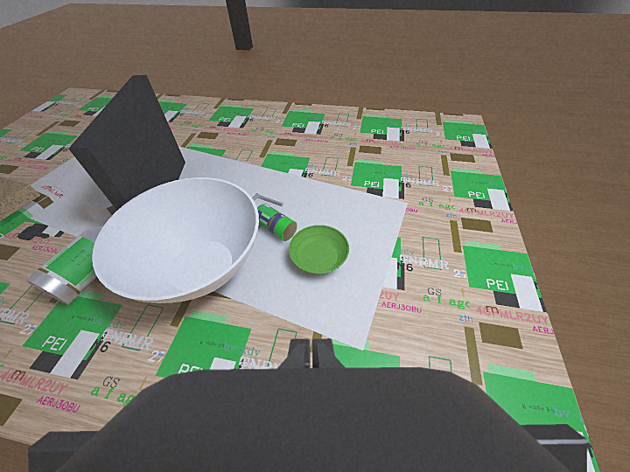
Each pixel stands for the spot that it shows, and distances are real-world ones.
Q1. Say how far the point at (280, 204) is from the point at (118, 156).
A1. 23 centimetres

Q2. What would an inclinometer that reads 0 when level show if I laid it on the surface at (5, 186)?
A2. 9°

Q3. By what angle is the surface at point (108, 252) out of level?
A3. 68°

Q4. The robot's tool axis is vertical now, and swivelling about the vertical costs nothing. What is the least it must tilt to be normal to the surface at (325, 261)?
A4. 0°

